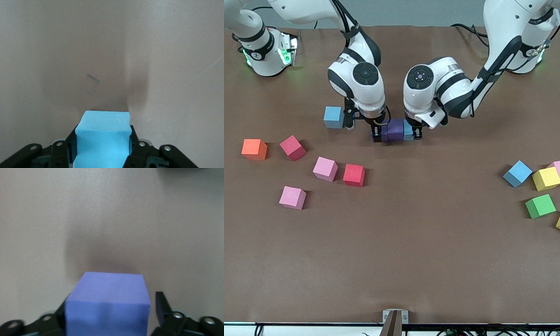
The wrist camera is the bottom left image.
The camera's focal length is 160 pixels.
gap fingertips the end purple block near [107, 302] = 7cm
